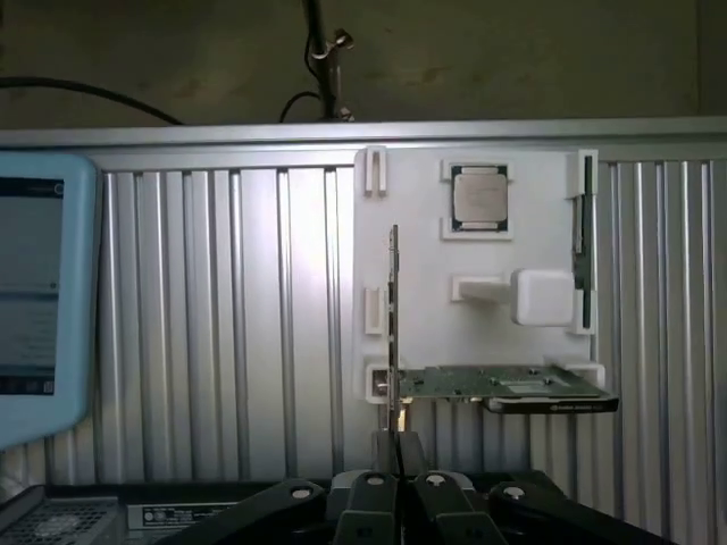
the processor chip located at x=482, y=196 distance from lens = 0.351m.
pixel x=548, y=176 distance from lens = 0.366m.
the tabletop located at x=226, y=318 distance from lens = 0.370m.
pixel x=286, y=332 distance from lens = 0.372m.
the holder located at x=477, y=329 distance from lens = 0.364m.
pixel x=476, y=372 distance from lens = 0.338m.
